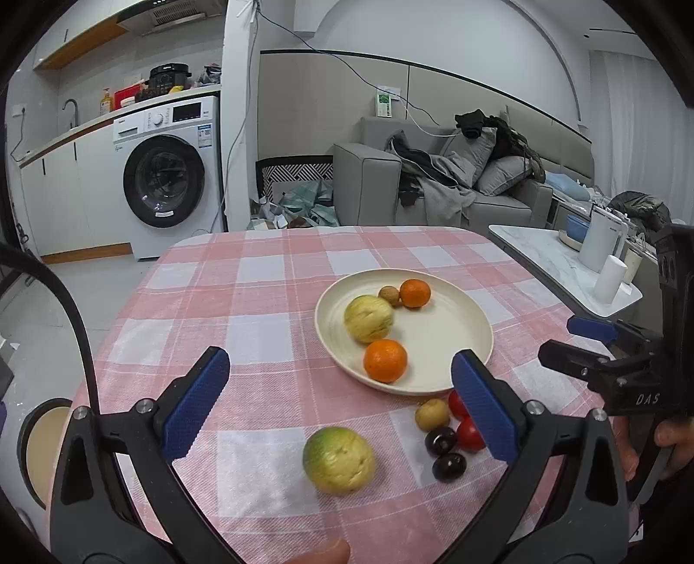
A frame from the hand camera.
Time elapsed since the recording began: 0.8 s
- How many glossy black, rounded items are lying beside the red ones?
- There are two glossy black items.
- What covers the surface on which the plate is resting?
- The surface is covered with a pink and white checked cloth.
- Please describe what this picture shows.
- The picture shows a black gripper with blue pads above a table holding a plate and several fruits, with a washing machine and a grey sofa in the background.
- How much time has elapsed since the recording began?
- The elapsed time is 0.8 s.
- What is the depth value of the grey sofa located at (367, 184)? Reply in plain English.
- Looking through the camera, the grey sofa located at (367, 184) is about 1.12 meters away.
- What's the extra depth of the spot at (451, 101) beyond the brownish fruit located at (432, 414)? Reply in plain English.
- Relative to the camera, the spot at (451, 101) is deeper than the brownish fruit located at (432, 414) by 1.48 meters.
